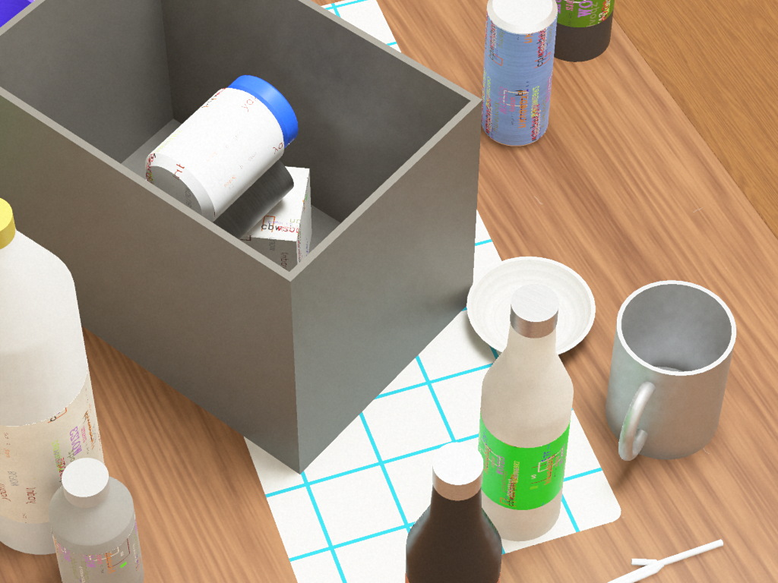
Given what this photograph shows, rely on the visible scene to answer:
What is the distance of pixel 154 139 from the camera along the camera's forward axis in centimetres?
182.7

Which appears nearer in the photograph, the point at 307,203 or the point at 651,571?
the point at 651,571

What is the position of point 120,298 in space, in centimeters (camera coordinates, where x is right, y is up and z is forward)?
(-19.0, -0.5, 164.3)

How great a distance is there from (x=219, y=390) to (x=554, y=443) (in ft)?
0.84

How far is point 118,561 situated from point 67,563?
0.03m

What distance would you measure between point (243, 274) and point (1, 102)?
21.5 cm

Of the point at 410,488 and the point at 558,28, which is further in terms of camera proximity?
the point at 558,28

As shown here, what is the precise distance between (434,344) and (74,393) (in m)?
0.33

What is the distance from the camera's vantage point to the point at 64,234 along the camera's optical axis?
5.366 ft

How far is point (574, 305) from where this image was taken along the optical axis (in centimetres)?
171.9

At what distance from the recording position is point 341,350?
158.3 cm

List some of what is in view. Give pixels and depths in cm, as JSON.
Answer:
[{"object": "bowl", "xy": [516, 274], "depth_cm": 173.4}, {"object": "jar", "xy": [223, 146], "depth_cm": 155.2}]

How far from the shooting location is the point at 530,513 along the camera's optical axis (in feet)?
5.17

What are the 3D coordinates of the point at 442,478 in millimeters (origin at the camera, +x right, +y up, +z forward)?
(31, -110, 1359)

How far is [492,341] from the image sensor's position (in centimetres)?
169.5

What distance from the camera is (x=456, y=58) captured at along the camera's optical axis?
188.7cm

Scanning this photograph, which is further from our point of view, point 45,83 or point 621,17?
point 621,17

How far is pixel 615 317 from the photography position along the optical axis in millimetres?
1724
